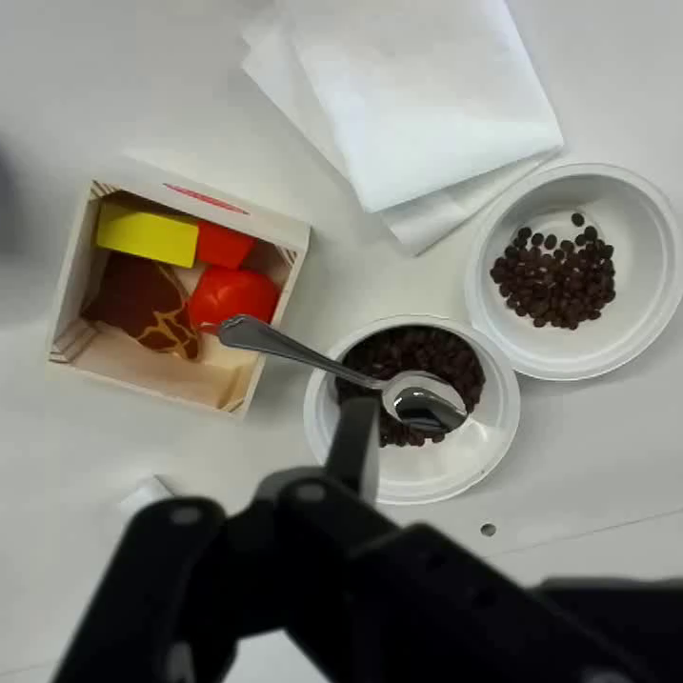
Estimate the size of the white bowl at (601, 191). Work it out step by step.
Physical span ≈ 14.9 cm
Opposite edges: (498, 345), (658, 190)
Apparent span = √((658 - 498)² + (345 - 190)²) = 223 px
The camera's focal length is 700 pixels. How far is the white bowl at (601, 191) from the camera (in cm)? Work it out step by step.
Distance from the camera = focal length × physical span / apparent span = 700 × 14.9 / 223 = 46.8 cm
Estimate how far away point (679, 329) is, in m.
0.560
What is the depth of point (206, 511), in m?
0.109
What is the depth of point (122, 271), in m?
0.474
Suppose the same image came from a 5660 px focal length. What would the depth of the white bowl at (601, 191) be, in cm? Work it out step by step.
Distance from the camera = focal length × physical span / apparent span = 5660 × 14.9 / 223 = 378.2 cm
